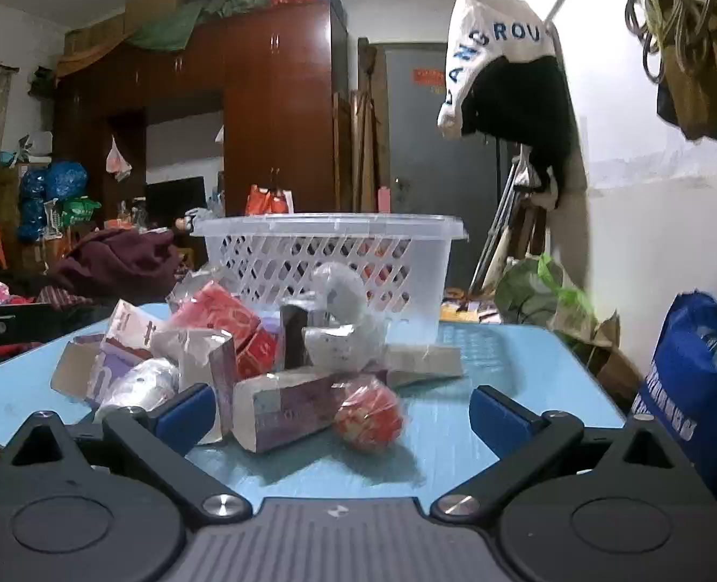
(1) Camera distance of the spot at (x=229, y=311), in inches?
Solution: Roughly 11.9 in.
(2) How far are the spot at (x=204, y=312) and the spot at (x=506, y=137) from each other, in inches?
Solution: It's about 49.1 in.
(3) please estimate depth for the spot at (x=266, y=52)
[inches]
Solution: 91.0 in or so.
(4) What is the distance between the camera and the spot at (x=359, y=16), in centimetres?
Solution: I'd estimate 267.4 cm.
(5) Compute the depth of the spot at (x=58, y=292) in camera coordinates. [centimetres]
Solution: Estimated at 93.8 cm.
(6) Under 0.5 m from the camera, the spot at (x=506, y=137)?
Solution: No.
